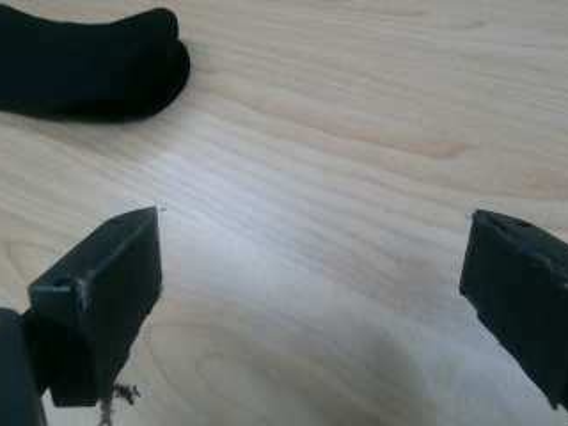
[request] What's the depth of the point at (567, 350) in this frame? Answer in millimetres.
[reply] About 68 millimetres.
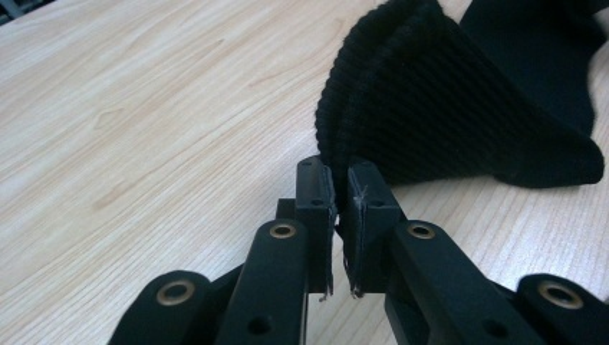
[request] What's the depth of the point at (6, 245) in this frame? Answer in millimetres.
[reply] About 160 millimetres.
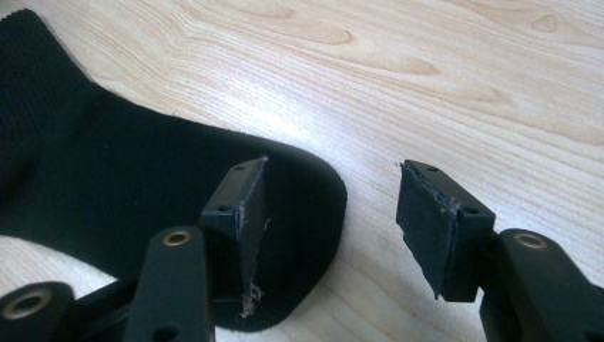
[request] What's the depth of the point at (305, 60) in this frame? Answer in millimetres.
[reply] About 174 millimetres.
